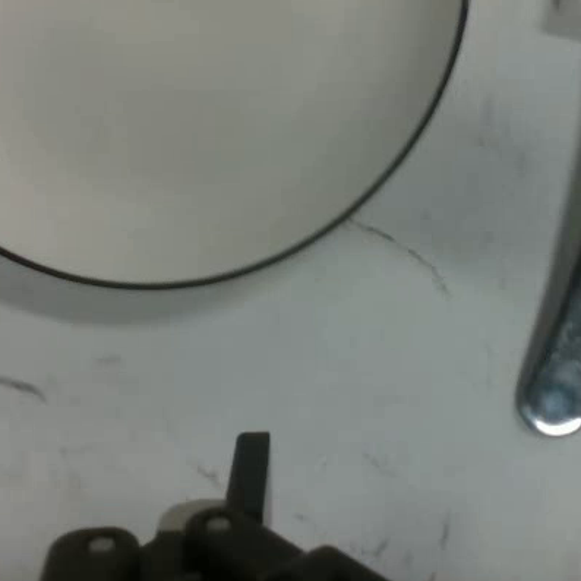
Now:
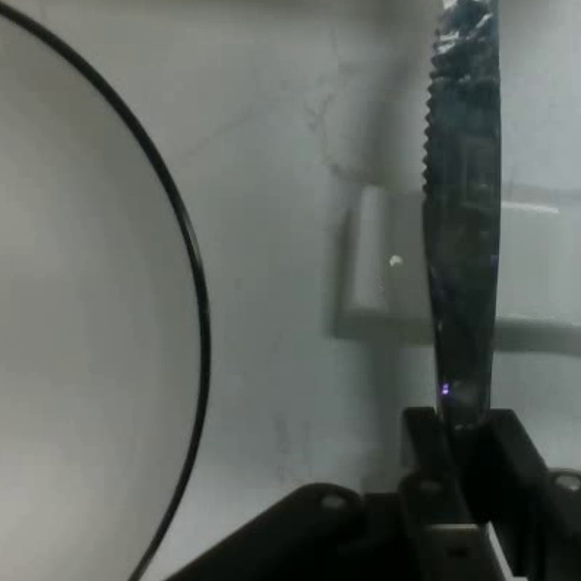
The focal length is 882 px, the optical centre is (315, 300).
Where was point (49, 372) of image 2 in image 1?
[311, 27]
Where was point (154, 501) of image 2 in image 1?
[393, 134]
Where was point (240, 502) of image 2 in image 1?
[448, 155]
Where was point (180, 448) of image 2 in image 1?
[419, 94]
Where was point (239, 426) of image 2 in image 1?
[456, 94]
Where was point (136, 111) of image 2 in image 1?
out of view
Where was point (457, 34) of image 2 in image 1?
out of view
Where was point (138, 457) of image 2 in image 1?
[375, 105]
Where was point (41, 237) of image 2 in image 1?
out of view
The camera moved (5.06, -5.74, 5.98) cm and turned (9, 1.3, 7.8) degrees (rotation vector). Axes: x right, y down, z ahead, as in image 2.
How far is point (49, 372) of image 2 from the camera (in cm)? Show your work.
Match in image 1: (311, 27)
Lens distortion: small
Without the rotation = (311, 27) rotated by (-9, -1.3, -7.8) degrees = (265, 177)
Parallax in x = 265 - 49 = 216 px
Pixels from centre = 265 - 315 = -50 px
Depth = (focal length * move right - pixels from centre * move ahead) / parallax = (882 * 5.06 - (-50) * 5.98) / 216 = (4462.92 - (-299)) / 216 = 4761.92 / 216 = 22.0 cm
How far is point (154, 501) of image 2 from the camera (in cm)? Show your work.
Match in image 1: (393, 134)
Lens distortion: small
Without the rotation = (393, 134) rotated by (-9, -1.3, -7.8) degrees = (358, 267)
Parallax in y = 267 - 501 = -234 px
Pixels from centre = 267 - 300 = -33 px
Depth = (focal length * move down - pixels from centre * move ahead) / parallax = (882 * (-5.74) - (-33) * 5.98) / (-234) = (-5062.68 - (-197.34)) / (-234) = -4865.34 / (-234) = 20.8 cm
